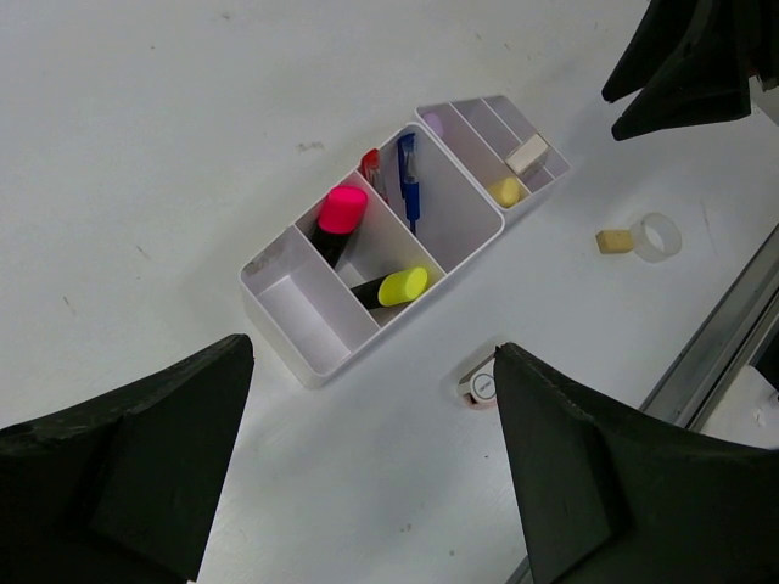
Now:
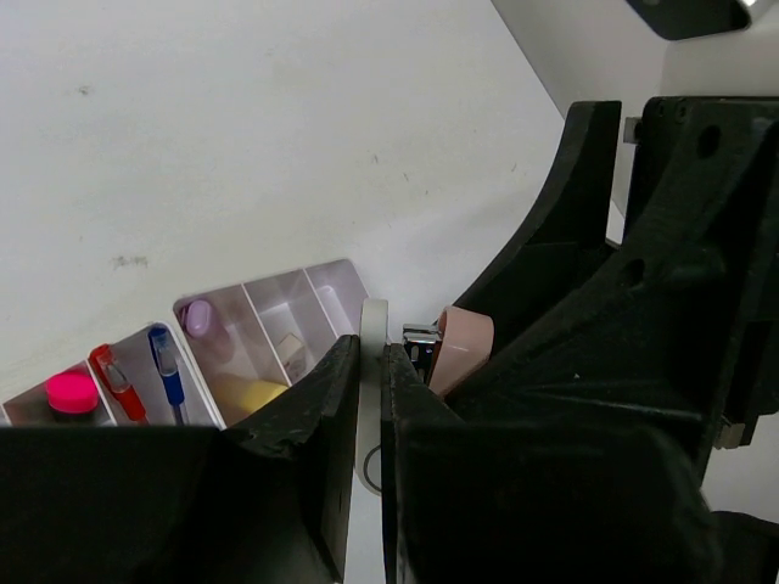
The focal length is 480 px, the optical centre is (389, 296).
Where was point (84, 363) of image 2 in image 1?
[354, 175]
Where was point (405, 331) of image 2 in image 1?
moved
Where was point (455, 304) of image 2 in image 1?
moved
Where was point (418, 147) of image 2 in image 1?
[509, 20]
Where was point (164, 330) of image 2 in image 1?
[413, 134]
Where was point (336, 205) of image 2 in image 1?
[459, 77]
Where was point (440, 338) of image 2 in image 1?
moved
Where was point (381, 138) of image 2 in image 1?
[477, 17]
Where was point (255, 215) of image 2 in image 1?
[396, 96]
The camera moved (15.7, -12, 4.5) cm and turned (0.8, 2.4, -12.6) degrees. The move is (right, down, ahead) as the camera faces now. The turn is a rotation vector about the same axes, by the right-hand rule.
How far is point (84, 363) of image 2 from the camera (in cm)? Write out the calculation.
Match in image 1: (354, 175)
Lens distortion: small
With the camera's turn undone = (354, 175) rotated by (-0.8, -2.4, 12.6) degrees = (361, 175)
Disparity in x = 361 - 84 = 277 px
Pixels from centre = 361 - 389 = -28 px
Depth = (focal length · move right - pixels from centre · move ahead) / disparity = (480 · 15.7 - (-28) · 4.5) / 277 = (7536 - (-126)) / 277 = 7662 / 277 = 27.7 cm
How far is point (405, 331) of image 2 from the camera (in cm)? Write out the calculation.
Match in image 1: it moved, so can't triangulate
Estimated depth ≈ 15.7 cm
